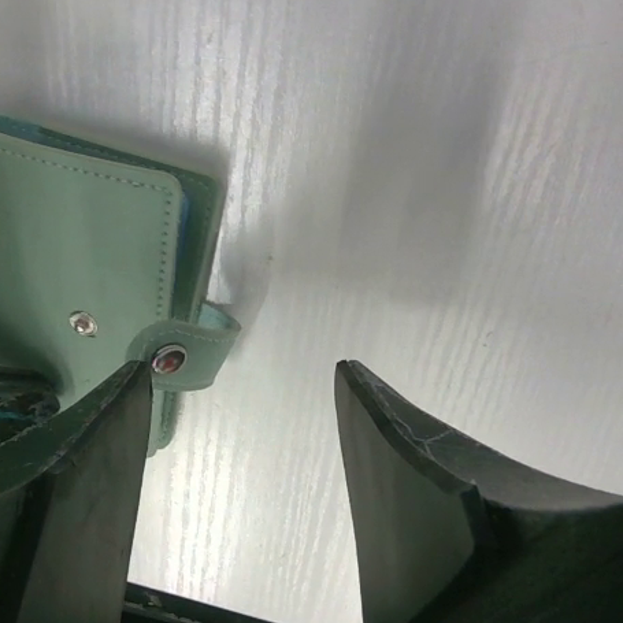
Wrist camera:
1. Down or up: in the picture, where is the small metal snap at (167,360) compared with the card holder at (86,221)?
down
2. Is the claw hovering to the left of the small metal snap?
no
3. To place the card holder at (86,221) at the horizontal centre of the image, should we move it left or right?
right
